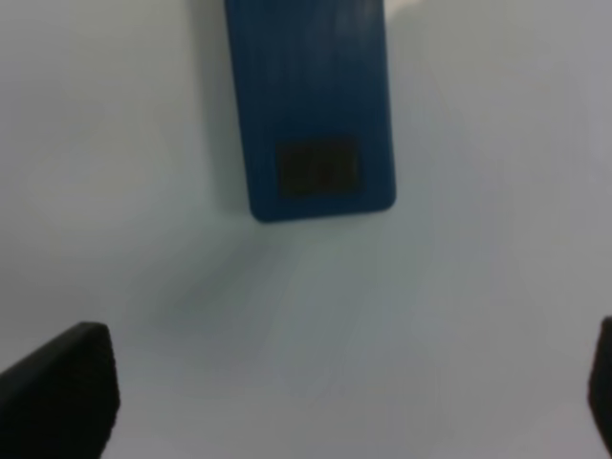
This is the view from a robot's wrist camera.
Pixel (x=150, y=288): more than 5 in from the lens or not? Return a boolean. true
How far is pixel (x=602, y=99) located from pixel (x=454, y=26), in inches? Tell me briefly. About 2.1 in, straight-line.
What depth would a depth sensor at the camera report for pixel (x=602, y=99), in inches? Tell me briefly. Close to 7.6 in.
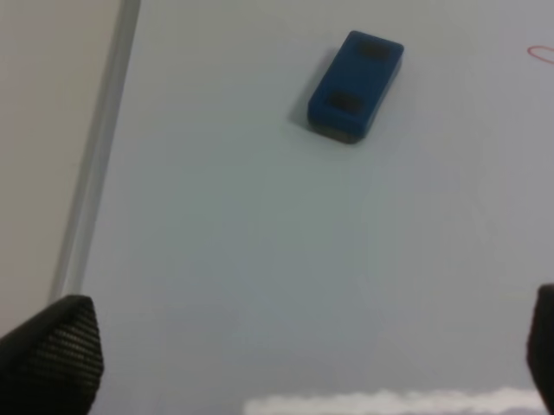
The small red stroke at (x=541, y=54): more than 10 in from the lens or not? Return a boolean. true
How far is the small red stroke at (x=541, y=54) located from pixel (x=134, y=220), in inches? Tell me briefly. About 13.9 in, straight-line.
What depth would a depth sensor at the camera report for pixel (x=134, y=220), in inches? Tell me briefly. Close to 14.1 in.
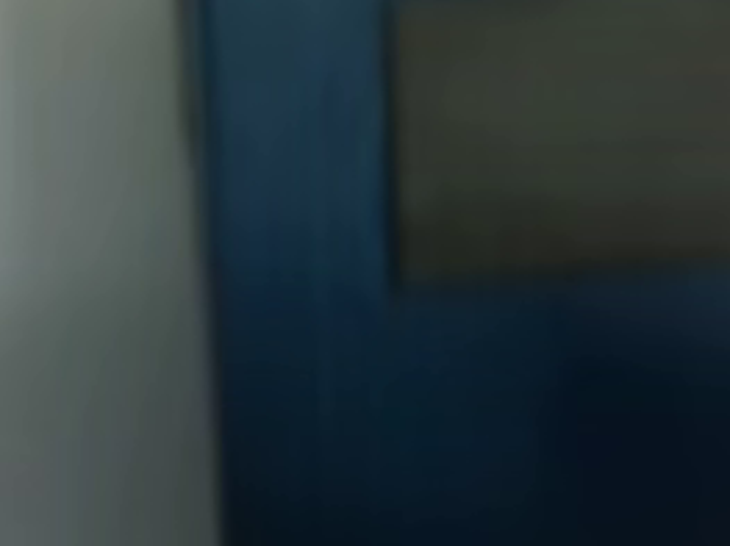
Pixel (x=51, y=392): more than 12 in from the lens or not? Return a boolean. false
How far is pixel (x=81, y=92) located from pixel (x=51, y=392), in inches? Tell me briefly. About 0.9 in, straight-line.
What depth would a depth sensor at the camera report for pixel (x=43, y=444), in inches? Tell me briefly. Close to 5.2 in.
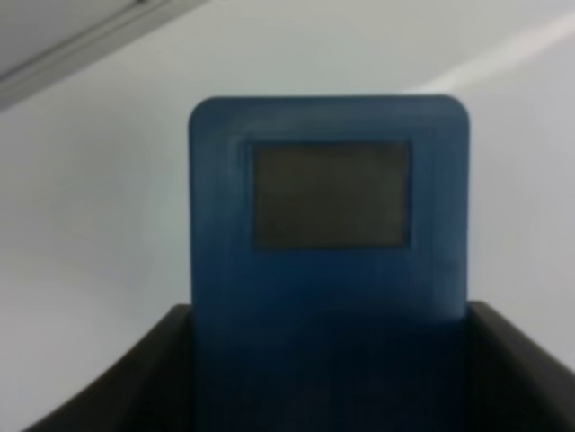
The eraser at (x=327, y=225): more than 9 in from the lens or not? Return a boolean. false
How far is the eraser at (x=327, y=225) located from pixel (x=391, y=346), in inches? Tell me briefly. About 1.0 in, straight-line.
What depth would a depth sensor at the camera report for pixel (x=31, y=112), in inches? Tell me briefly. Close to 12.6 in.
